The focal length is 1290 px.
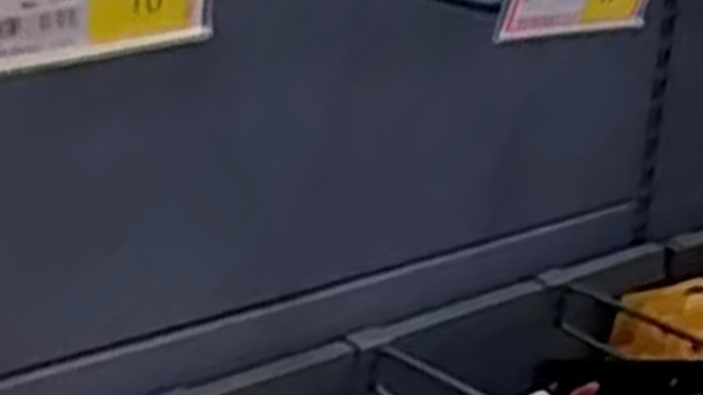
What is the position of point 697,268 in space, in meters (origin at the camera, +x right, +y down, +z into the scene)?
(0.271, 0.056, 0.998)

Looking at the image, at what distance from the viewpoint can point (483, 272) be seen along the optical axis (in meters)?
0.890

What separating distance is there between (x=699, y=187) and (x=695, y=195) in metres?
0.017

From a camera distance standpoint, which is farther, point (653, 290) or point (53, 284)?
point (653, 290)

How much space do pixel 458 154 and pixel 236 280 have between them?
0.157 meters

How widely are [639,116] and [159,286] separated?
1.309 ft

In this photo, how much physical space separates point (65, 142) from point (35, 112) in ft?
0.085

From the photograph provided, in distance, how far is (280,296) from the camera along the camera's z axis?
0.792 metres

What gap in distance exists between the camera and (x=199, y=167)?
0.721 meters

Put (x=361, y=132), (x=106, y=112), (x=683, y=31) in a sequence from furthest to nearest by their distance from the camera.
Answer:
(x=683, y=31) → (x=361, y=132) → (x=106, y=112)

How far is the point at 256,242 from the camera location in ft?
2.508

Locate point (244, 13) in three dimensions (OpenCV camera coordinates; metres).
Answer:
(-0.054, -0.094, 0.656)

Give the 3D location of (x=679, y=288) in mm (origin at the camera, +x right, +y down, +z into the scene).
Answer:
(256, 71, 996)

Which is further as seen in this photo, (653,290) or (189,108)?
(653,290)

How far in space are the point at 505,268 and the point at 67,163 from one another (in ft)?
1.106

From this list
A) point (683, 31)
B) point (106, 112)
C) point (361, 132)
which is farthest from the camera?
point (683, 31)

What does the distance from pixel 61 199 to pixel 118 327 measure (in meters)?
0.093

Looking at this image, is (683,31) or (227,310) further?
(683,31)

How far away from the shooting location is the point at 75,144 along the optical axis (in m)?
0.688

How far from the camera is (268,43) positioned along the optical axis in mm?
676

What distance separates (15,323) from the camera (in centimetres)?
71.6

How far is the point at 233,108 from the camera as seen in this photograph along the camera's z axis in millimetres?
702

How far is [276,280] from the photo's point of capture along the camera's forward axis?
0.785 m
